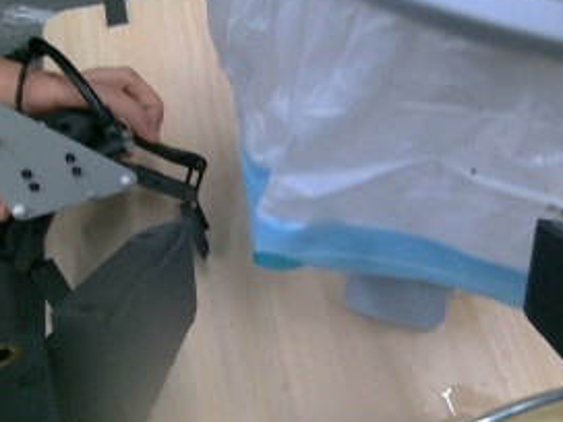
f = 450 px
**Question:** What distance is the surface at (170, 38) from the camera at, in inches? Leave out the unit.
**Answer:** 17.8

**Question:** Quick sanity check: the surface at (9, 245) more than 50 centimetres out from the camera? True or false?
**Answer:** False.

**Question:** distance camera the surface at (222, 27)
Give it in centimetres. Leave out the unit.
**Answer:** 17.1

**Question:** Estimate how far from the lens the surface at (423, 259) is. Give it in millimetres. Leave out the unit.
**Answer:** 161

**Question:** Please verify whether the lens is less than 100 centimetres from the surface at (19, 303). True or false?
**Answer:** True.

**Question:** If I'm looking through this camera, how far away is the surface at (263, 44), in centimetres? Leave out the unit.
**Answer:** 14.9

